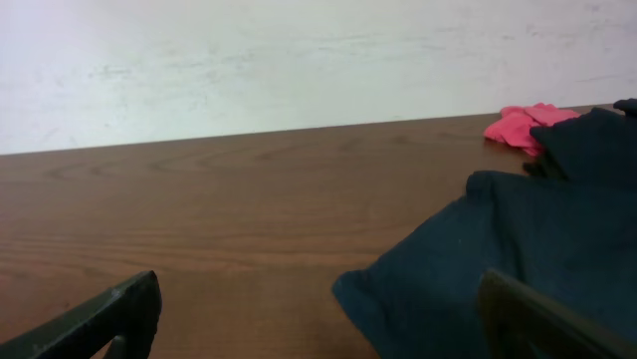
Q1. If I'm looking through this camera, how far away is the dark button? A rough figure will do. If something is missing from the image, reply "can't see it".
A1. can't see it

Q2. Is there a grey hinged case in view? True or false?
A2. False.

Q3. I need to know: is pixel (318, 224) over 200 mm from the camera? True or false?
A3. True.

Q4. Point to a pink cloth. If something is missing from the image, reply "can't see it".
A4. (518, 124)

